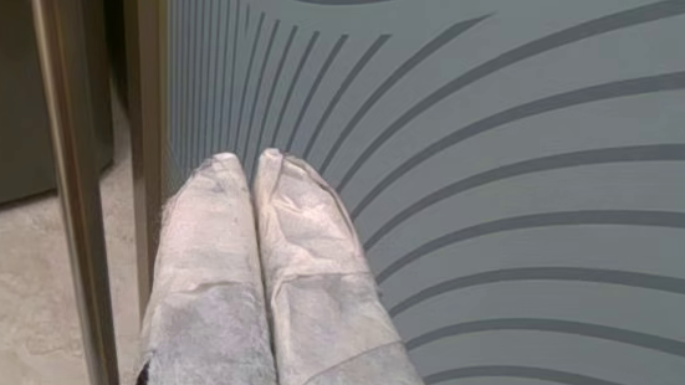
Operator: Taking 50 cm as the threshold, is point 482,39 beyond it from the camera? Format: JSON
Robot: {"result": false}
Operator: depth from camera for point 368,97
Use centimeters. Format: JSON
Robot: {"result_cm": 25.4}
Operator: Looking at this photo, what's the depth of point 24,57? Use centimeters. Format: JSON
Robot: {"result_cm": 80.3}
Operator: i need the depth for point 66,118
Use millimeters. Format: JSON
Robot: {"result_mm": 400}
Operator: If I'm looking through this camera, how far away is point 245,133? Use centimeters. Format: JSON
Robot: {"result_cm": 36.2}
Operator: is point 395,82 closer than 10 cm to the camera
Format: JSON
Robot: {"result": false}
